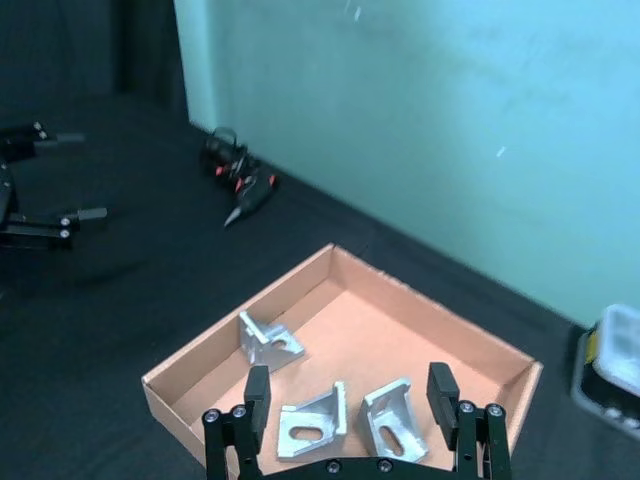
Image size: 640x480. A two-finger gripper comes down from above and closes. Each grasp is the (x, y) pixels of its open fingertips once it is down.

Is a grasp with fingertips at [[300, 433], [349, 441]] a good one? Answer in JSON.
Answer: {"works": true}

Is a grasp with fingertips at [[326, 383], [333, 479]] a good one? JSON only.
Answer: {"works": true}

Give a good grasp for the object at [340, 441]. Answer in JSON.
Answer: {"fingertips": [[318, 386], [337, 473]]}

